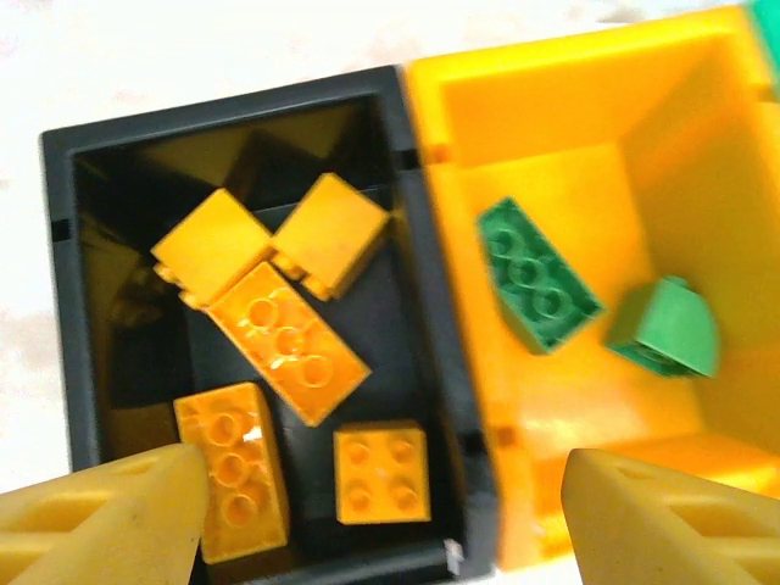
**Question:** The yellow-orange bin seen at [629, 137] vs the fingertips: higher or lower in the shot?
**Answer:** higher

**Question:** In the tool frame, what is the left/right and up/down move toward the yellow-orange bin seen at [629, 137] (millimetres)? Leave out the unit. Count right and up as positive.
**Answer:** (115, 41)

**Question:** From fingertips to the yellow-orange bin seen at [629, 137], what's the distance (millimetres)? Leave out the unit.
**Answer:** 206

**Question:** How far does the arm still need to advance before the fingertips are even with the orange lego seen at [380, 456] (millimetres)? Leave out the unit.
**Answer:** 62

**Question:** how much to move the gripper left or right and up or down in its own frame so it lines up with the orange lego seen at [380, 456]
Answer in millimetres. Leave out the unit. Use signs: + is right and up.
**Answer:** (-2, -56)

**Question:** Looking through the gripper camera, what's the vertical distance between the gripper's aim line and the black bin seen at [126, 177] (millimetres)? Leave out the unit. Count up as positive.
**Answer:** 35

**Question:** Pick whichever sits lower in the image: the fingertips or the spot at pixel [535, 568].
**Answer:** the spot at pixel [535, 568]

